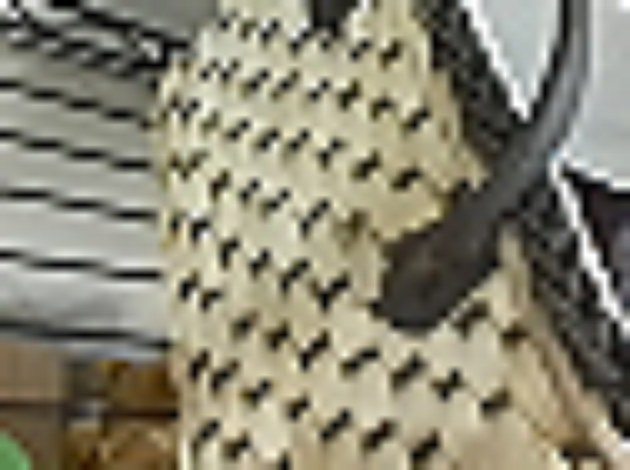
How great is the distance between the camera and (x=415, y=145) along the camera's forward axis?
284 mm

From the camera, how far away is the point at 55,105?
58.2cm

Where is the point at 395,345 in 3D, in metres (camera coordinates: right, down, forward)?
(0.024, 0.032, 0.266)

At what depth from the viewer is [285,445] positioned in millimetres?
289

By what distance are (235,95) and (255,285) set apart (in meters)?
0.090

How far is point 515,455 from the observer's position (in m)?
0.225

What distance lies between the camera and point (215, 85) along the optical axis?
38.5 cm

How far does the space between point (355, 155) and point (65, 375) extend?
16.90 inches

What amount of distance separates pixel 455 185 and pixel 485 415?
6.9cm

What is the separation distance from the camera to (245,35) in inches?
15.08

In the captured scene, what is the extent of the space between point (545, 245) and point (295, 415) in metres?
0.104

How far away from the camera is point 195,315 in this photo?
34.7 centimetres

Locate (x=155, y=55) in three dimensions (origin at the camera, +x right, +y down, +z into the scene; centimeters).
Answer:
(-8.9, -10.1, 50.5)

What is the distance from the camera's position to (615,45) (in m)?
0.475

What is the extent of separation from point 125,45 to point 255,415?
0.297 m

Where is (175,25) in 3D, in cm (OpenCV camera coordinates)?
(-8.3, -12.7, 54.0)

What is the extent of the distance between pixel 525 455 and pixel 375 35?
6.18 inches

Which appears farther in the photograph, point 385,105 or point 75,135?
point 75,135

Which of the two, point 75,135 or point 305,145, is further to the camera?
point 75,135

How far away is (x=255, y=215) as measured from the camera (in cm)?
33.6
